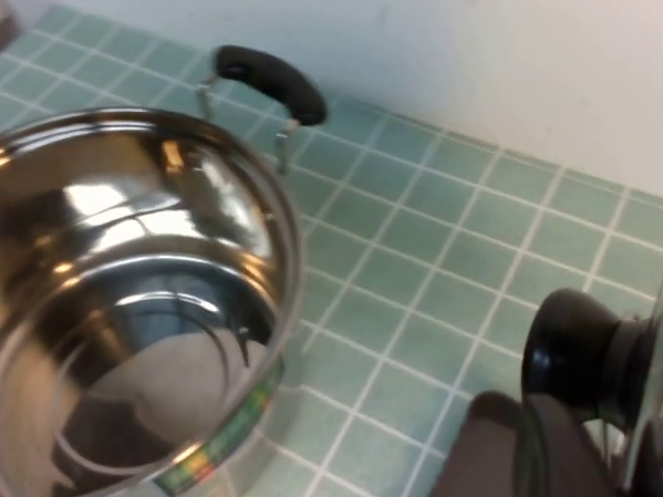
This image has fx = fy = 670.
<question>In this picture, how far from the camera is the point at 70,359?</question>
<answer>It's about 43.3 cm away.</answer>
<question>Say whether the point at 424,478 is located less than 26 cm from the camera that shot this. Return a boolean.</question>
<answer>False</answer>
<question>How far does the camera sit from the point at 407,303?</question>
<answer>45.1 cm.</answer>
